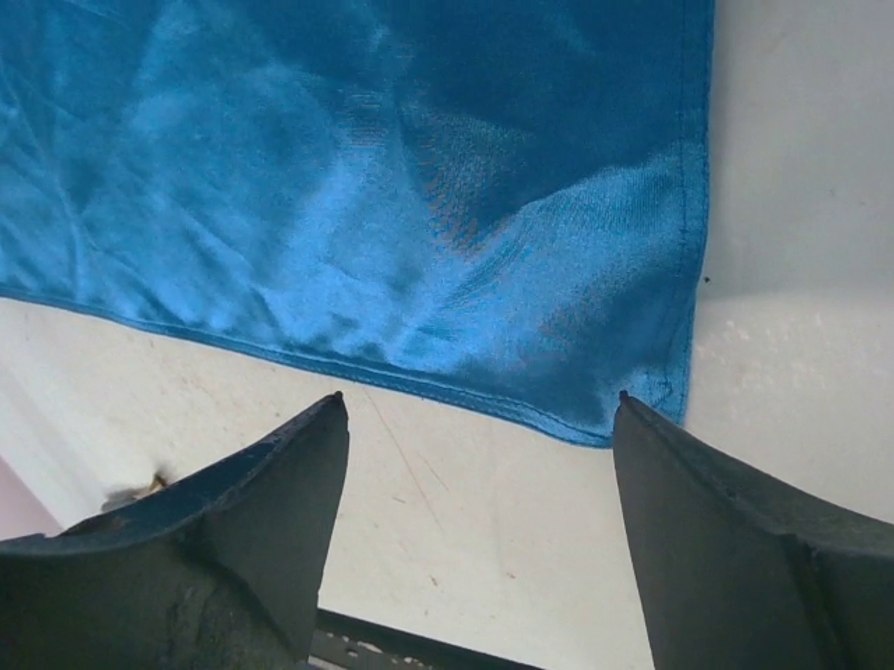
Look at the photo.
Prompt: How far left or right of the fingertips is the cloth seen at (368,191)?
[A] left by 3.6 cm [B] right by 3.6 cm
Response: A

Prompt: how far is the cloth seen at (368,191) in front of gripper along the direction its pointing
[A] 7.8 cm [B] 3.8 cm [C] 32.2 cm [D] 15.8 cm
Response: A

